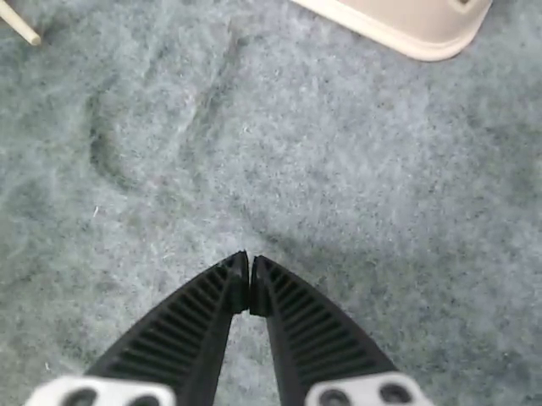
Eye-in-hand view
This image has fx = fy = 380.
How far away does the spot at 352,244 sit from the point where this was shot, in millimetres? 142 mm
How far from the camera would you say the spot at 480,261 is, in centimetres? 14.0 cm
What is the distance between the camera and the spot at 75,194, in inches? 5.9 in
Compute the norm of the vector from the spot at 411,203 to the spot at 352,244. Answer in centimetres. 2.6 cm
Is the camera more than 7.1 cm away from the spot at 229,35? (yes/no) yes
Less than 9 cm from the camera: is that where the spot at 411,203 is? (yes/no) no
